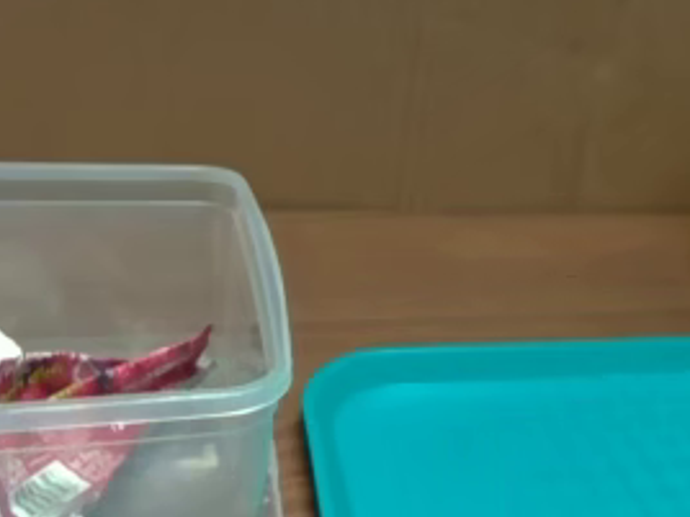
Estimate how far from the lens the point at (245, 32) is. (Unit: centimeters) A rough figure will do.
57 cm
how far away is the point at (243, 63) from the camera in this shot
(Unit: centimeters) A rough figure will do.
58 cm
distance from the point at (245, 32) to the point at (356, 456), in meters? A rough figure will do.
0.31 m
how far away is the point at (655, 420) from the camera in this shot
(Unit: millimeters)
408 mm
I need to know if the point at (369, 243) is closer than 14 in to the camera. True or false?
false
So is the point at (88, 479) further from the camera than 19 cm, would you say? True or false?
true
